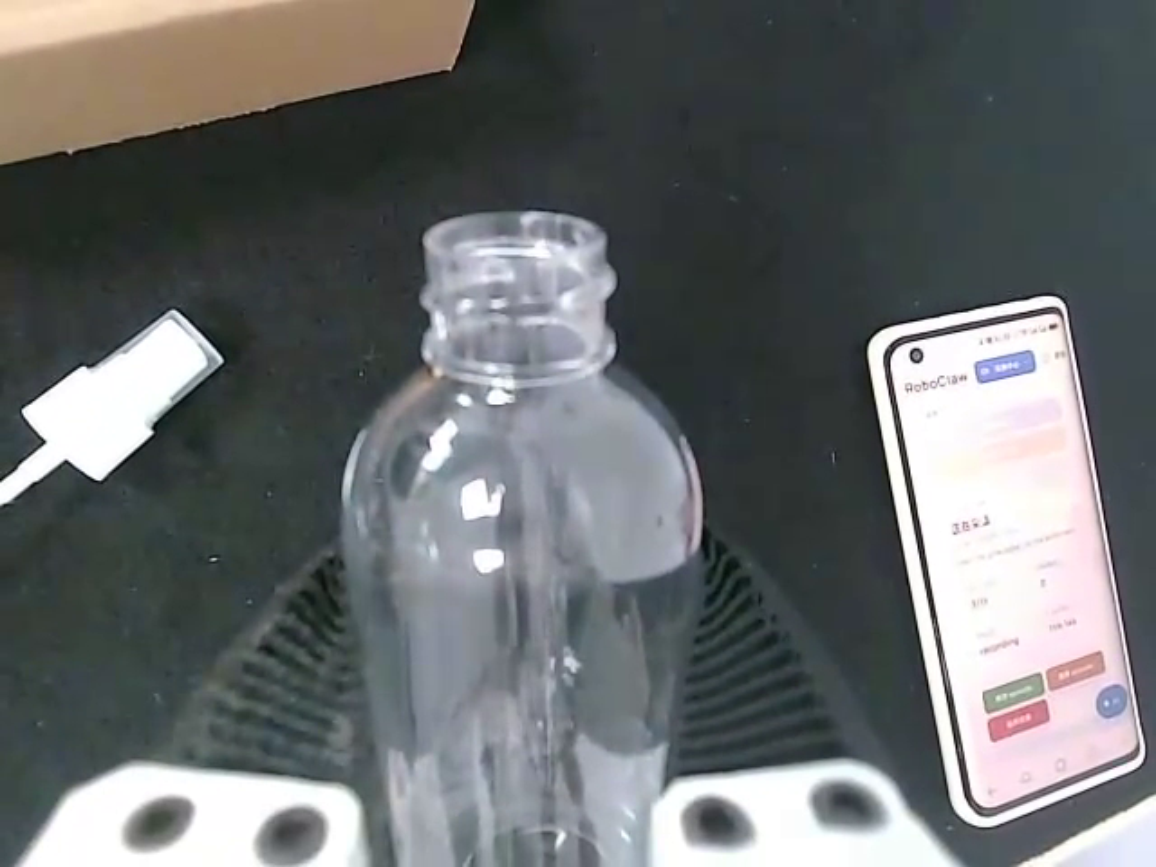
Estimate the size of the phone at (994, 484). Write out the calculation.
Actual span: about 16.7 cm
Edge pixels: (963, 313), (1053, 803)
Span in pixels = sqrt((1053 - 963)^2 + (803 - 313)^2) = 498 px
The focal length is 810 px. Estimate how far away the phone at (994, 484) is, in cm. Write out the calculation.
Depth = focal length * actual span / span in pixels = 810 * 16.7 / 498 = 27.2 cm
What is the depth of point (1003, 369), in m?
0.27
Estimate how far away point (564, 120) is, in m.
0.24
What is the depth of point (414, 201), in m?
0.23
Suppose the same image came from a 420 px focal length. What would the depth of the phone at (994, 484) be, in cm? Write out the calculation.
Depth = focal length * actual span / span in pixels = 420 * 16.7 / 498 = 14.1 cm
